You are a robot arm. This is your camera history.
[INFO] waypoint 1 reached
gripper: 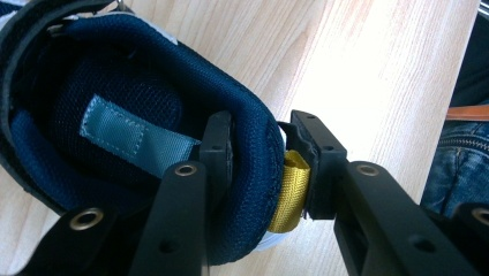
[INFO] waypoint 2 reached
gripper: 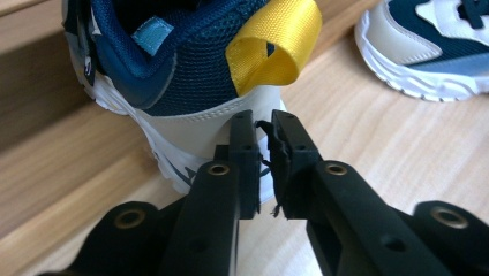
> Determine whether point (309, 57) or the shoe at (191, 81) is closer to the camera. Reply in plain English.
Pretty sure it's the shoe at (191, 81).
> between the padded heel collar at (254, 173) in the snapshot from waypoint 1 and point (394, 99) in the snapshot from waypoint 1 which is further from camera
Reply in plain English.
The farther one is point (394, 99) in the snapshot from waypoint 1.
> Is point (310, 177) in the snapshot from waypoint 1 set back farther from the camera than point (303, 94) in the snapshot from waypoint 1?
No.
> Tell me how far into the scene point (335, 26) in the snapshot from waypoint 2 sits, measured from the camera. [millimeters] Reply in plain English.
244 mm, roughly.
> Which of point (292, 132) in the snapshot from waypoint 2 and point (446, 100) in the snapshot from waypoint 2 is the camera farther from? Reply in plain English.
Probably point (446, 100) in the snapshot from waypoint 2.
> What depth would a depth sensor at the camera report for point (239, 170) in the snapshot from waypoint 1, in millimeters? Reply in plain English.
The depth is 86 mm.
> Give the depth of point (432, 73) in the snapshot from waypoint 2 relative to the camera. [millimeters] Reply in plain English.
Roughly 202 mm.
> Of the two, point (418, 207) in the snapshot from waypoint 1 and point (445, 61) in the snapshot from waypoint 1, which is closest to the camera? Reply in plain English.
point (418, 207) in the snapshot from waypoint 1
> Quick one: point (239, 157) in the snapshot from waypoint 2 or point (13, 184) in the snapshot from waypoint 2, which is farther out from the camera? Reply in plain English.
It's point (13, 184) in the snapshot from waypoint 2.
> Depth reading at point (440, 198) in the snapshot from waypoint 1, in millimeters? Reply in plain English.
About 248 mm from the camera.
